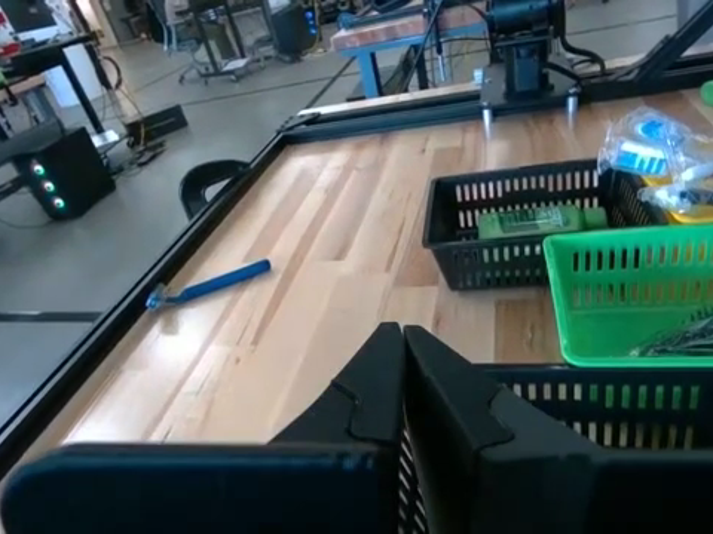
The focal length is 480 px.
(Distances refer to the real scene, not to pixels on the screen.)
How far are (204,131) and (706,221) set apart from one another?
176.16 inches

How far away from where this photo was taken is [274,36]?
5.28 metres

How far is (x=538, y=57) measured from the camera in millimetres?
619

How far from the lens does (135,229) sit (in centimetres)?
293.9

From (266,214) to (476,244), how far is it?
0.31 m

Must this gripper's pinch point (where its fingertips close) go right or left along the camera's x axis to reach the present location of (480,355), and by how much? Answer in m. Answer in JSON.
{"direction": "right", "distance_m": 0.072}

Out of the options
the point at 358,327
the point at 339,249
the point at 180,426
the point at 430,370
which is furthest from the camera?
the point at 339,249

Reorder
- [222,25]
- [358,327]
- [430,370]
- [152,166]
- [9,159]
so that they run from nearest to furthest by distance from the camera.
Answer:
[430,370] < [358,327] < [9,159] < [152,166] < [222,25]

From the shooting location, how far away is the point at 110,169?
12.900ft

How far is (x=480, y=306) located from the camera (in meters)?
0.36

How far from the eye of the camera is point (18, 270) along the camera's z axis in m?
2.81

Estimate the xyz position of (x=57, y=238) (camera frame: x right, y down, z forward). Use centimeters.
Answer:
(-194.7, -18.8, 310.7)

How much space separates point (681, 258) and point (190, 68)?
632.3 cm

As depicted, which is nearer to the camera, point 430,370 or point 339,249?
point 430,370

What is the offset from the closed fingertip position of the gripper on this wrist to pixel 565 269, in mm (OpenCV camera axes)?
(126, -18, 205)

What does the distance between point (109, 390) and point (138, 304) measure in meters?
0.10

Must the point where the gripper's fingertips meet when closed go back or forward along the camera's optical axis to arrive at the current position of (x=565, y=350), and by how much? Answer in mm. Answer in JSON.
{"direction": "forward", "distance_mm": 119}

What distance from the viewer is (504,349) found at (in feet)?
1.04

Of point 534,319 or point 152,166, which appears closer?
point 534,319

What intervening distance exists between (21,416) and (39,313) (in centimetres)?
235.7

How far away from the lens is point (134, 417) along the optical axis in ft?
1.12

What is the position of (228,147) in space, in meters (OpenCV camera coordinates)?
(-1.000, -0.930, 3.746)

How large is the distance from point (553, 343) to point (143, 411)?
28.8 centimetres

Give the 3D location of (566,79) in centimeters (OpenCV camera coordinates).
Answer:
(28.3, -25.3, 64.6)

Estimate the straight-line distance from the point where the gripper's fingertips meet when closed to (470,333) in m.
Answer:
0.24

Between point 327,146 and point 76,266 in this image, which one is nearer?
point 327,146

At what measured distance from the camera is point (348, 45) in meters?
1.71
